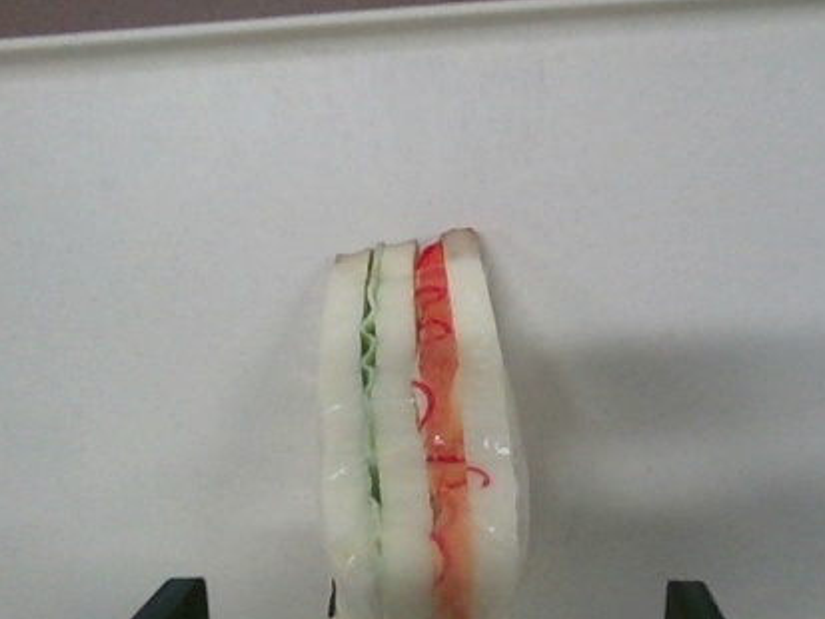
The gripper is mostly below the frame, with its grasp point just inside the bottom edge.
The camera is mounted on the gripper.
How far does the tray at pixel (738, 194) lie from the point of view of this shot? Reply in plain English.
=> The camera depth at the tray is 9.9in.
Need to align with the tray: what's my horizontal and vertical correction? Reply in plain English.
=> Getting the TCP in line with the tray takes 3.5in right and 3.3in up.
